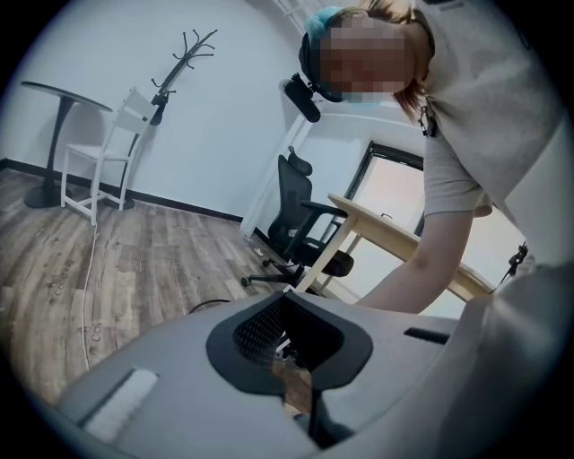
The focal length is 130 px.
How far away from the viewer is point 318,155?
151.7 cm

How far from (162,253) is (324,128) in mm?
2098

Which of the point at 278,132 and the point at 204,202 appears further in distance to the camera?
the point at 278,132

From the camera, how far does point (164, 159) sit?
1005 millimetres

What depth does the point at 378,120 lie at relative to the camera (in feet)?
3.685

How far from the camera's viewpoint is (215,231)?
1.364 metres

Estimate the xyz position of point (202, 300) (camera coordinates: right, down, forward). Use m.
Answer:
(-0.416, 0.391, 0.574)

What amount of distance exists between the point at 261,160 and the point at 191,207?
43.86 inches

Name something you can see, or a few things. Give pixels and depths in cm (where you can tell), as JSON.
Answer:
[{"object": "light wooden desk", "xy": [395, 238], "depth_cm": 45.2}, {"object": "round table", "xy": [58, 117]}, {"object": "coat stand", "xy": [186, 56]}, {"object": "white chair", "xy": [108, 153]}, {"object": "black office chair", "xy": [300, 220]}]

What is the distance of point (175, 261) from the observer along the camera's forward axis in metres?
0.697

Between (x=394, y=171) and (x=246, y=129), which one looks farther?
(x=246, y=129)

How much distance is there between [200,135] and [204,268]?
4.299 ft

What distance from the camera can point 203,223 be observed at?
1.373 metres

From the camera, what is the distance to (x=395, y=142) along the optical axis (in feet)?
3.712

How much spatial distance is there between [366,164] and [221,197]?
1.865 meters

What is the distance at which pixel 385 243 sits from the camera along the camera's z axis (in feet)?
1.589

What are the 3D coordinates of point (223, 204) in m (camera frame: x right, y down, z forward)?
(-0.817, -0.258, 1.736)

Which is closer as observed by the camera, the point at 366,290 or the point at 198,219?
the point at 366,290
